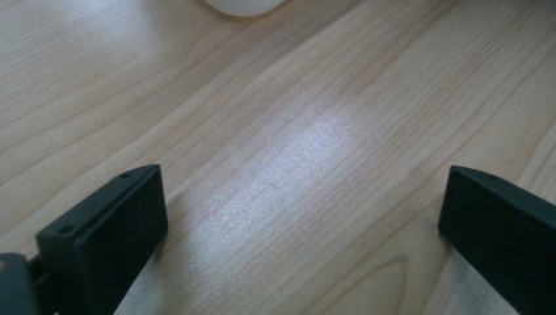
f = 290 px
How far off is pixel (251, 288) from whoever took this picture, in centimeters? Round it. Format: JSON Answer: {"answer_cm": 9}
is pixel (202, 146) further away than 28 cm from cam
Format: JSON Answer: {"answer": false}
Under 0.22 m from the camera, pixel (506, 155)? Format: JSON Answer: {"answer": true}
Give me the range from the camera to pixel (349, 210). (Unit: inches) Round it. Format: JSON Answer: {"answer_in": 4}
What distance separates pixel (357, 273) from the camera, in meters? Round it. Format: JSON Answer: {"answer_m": 0.09}
